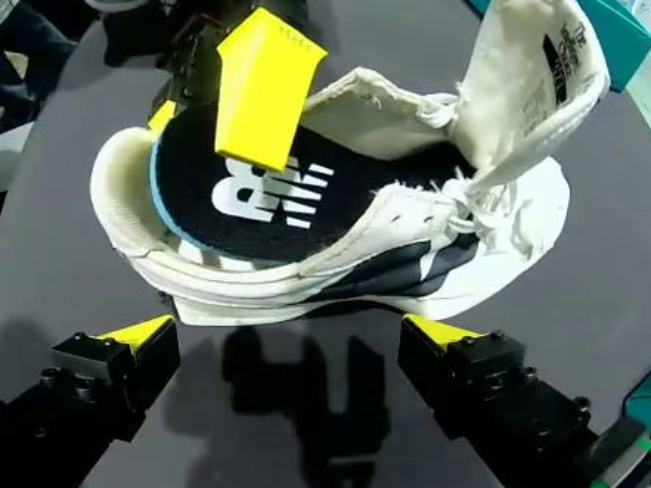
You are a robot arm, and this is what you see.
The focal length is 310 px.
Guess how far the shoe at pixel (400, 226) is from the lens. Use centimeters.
roughly 10.4cm
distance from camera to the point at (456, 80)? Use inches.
roughly 10.7in
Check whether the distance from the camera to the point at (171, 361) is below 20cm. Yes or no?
yes
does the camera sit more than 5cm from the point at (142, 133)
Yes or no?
yes
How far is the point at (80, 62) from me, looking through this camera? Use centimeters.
roughly 27.1cm
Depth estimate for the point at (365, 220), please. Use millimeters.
roughly 99mm
